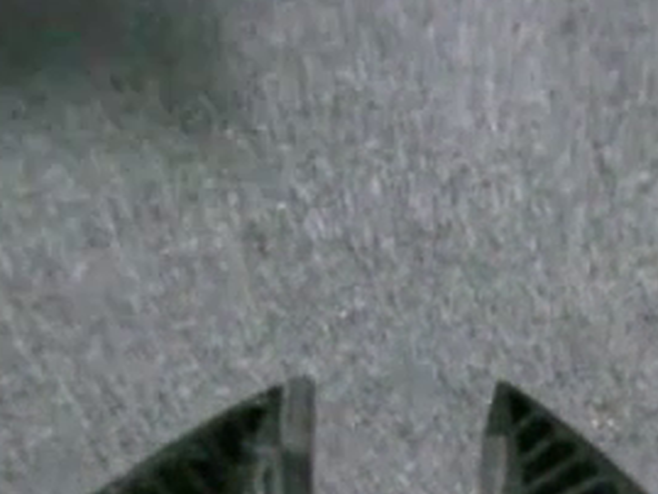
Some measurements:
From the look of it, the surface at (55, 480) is 193 millimetres from the camera.
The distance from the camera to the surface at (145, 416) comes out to 186 millimetres.
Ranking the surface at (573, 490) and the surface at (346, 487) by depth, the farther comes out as the surface at (346, 487).
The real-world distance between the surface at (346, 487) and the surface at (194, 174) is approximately 62 millimetres.
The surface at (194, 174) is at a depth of 165 millimetres.
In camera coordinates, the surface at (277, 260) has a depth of 171 millimetres.
